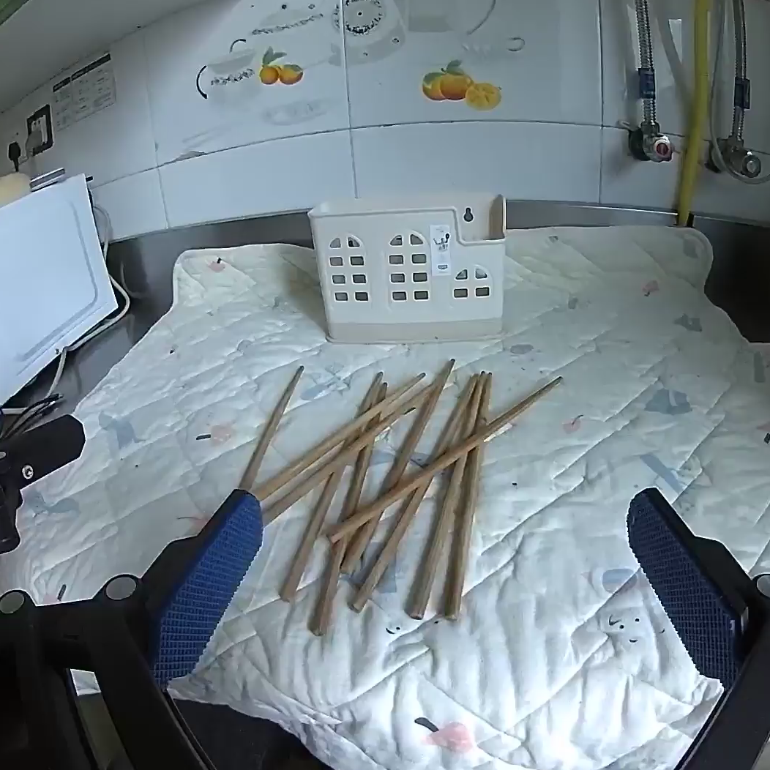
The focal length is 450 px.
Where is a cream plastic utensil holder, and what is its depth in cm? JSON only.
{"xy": [403, 273], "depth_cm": 43.5}
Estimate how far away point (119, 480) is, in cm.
29.8
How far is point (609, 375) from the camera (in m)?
0.402
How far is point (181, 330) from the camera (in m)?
0.532
